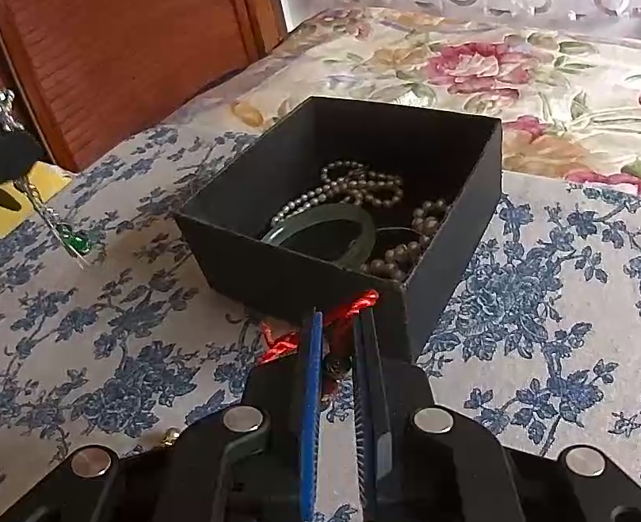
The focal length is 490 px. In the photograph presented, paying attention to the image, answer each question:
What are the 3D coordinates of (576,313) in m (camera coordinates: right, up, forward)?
(0.120, -0.028, 0.207)

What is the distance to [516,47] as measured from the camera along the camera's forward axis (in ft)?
3.486

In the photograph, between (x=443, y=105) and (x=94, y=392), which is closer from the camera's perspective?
(x=94, y=392)

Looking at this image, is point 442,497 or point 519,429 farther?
point 519,429

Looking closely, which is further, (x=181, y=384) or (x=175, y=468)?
(x=181, y=384)

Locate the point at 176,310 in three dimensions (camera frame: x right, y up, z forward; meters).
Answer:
(-0.081, -0.029, 0.267)

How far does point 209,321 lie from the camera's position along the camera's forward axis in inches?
10.09

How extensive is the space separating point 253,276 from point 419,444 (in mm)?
162

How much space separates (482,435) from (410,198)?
0.222 meters

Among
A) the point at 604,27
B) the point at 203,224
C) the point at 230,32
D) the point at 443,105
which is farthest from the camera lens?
the point at 604,27

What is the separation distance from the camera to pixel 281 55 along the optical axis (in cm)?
119.1

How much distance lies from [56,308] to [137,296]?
64mm

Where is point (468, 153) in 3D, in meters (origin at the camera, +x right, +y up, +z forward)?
(0.081, 0.058, 0.253)

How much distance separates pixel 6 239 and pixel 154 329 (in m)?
0.221

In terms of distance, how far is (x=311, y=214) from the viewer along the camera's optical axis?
0.941 ft

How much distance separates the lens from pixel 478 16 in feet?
5.926

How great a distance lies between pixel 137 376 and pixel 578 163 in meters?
0.715

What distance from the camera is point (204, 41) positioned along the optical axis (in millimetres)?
1176

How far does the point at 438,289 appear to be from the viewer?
20.9 cm

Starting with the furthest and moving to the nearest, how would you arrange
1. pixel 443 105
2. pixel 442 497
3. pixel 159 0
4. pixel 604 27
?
pixel 604 27
pixel 159 0
pixel 443 105
pixel 442 497

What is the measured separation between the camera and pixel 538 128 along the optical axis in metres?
0.785

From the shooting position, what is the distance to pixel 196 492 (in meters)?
0.066

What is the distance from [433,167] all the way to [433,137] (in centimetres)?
1.9
